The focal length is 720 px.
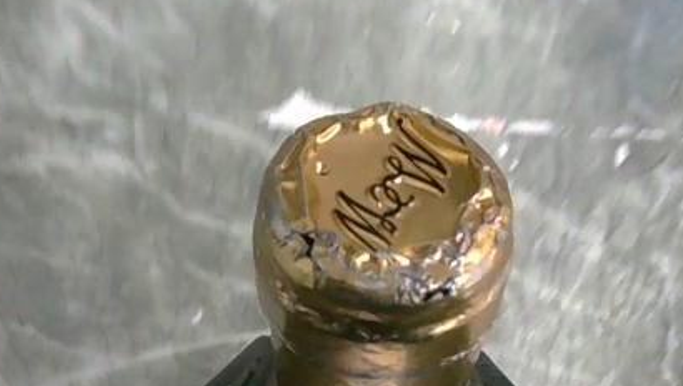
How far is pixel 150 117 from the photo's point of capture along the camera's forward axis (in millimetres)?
204

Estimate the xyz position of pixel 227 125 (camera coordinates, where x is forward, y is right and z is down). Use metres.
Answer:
(0.214, -0.032, -0.019)

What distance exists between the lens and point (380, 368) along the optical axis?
99mm

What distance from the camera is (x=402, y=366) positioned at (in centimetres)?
9.9

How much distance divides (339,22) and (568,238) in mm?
143

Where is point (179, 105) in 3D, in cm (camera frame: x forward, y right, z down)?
(20.6, -4.4, -2.3)

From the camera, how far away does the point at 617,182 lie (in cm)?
29.3

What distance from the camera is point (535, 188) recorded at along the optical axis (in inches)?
10.80

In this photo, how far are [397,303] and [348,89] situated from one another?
0.140 metres

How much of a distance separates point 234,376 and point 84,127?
10.3cm

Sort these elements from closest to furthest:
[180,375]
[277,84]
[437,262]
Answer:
[437,262]
[277,84]
[180,375]

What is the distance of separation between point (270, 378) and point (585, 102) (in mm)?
189

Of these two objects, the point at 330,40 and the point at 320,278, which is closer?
the point at 320,278

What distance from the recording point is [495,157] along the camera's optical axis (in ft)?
0.853

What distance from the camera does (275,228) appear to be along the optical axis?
0.314 feet

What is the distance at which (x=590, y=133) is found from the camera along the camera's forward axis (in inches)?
10.76

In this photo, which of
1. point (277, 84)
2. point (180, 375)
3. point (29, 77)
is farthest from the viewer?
point (180, 375)

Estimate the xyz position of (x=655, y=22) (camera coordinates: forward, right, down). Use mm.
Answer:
(262, 115, -62)

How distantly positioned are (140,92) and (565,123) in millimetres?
151

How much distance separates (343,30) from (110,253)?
0.308ft

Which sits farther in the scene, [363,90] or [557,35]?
[557,35]

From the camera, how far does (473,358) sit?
105 millimetres

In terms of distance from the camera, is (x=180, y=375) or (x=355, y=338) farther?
(x=180, y=375)
